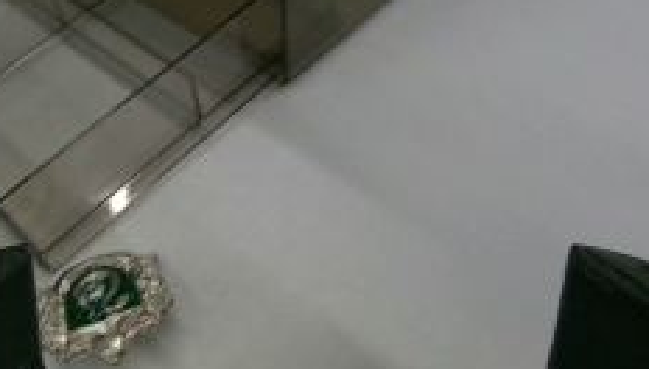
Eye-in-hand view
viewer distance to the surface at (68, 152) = 147 mm
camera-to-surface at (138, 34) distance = 216 mm
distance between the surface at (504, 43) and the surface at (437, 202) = 70 mm
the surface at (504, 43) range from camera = 214 mm
